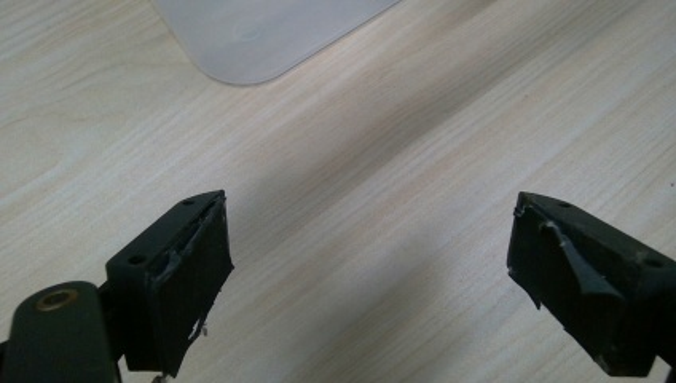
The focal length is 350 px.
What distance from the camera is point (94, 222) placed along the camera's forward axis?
13.9cm

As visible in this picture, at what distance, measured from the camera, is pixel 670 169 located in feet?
0.48

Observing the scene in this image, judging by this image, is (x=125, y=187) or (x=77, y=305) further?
(x=125, y=187)

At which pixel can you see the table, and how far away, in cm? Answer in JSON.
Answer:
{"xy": [383, 160], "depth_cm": 14.6}

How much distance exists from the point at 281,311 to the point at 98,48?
0.481 ft

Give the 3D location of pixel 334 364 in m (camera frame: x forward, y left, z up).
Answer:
(0.127, 0.002, -0.064)

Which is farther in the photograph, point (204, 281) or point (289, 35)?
point (289, 35)

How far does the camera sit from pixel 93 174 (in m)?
0.14

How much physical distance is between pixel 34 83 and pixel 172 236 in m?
0.15

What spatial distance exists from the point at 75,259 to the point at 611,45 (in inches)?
9.92

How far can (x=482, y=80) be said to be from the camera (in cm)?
15.6

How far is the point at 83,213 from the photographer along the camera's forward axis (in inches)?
5.52

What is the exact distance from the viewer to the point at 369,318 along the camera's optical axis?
13.1cm

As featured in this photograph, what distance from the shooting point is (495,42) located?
0.16 m

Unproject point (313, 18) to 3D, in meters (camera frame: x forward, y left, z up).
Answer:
(0.163, 0.012, 0.082)

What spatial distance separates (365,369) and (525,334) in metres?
0.06

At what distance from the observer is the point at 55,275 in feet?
0.44

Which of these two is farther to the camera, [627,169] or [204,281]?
[627,169]

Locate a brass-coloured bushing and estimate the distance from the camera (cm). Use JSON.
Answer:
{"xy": [56, 300], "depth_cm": 6.1}
